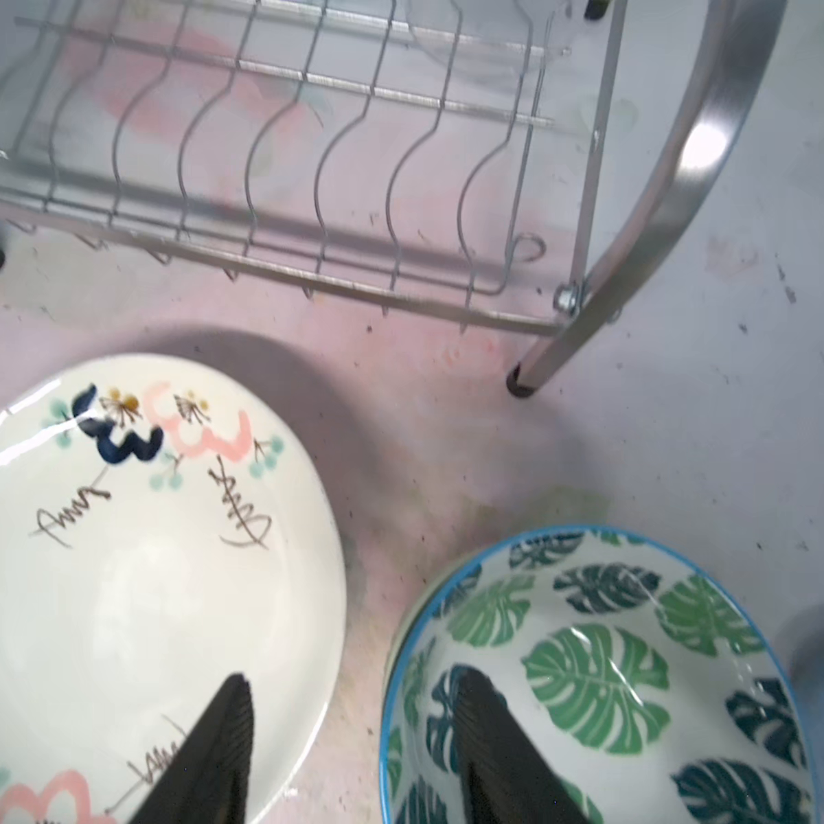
Q: Is moving the gripper left a move away from the cream floral plate at (126, 564)? Reply YES or NO.
A: NO.
Q: which way do i move the gripper sideways to line up with the blue-patterned bowl at (625, 659)?
A: right
